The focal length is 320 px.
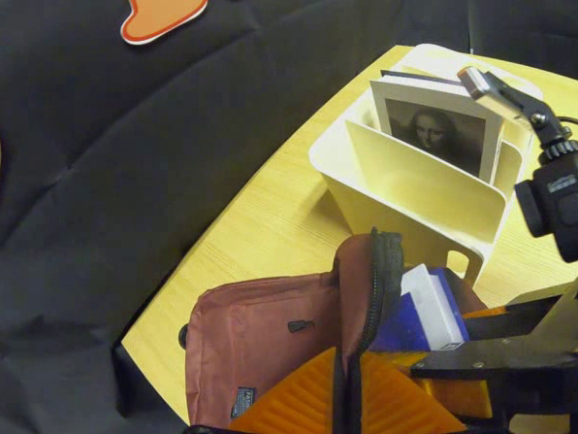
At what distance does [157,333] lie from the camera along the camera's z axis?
0.528 metres

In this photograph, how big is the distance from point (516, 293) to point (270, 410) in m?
0.403

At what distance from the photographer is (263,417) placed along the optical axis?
0.272 feet

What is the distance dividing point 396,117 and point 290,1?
1.075 ft

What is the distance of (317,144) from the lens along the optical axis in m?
0.368

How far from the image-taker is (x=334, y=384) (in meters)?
0.104

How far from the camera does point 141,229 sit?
0.462 m

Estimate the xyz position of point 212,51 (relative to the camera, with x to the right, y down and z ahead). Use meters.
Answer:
(-0.121, -0.275, 0.390)

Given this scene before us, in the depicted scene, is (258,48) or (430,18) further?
(430,18)

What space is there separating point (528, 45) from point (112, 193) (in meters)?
1.541

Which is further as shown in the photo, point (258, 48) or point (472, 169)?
point (258, 48)

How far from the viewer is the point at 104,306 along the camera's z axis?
0.462 meters

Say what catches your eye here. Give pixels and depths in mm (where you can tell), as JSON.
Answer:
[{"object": "pale wood-grain table", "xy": [272, 216], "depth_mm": 580}, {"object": "schoolbag", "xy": [261, 336]}, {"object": "portrait-covered book", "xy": [440, 132], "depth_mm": 326}]

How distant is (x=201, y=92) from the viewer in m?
0.420

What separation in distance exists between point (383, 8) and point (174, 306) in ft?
3.001

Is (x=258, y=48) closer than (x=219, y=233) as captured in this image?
Yes

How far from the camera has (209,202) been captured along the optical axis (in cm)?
57.1

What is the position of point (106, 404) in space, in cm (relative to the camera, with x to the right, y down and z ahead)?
(-35.0, 36.6, 38.7)
